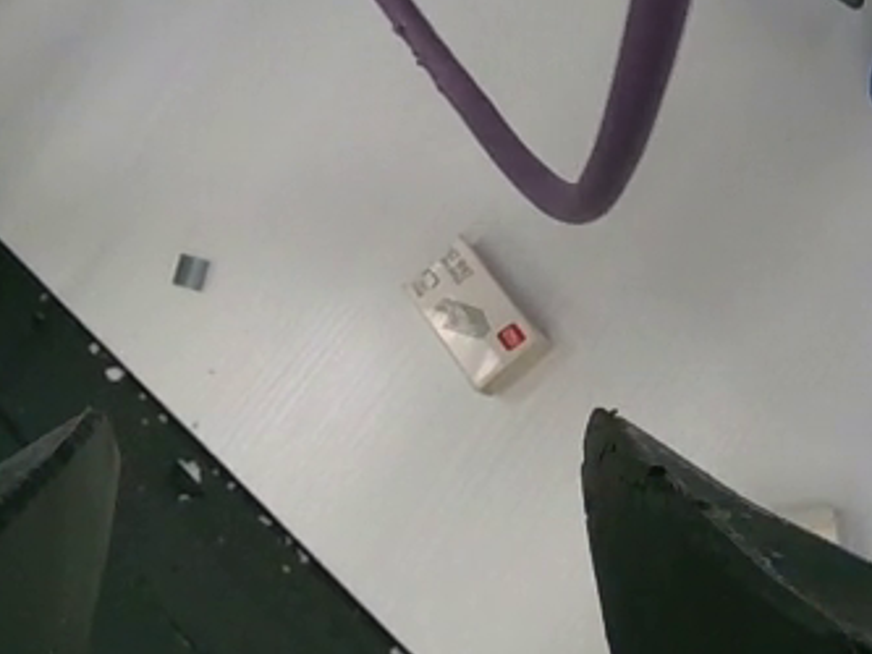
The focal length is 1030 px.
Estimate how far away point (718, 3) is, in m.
0.379
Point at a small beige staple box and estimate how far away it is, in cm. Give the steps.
Location: (493, 341)
Edge pixels: (430, 266), (519, 373)
Size in the image = √((519 − 430)² + (373 − 266)²) = 139 px
Actual size ≈ 5.4 cm
Depth = focal length × actual size ÷ size in the image = 1030 × 5.4 ÷ 139 = 40.0 cm
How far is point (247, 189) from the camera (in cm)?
46.2
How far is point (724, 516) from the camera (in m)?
0.104
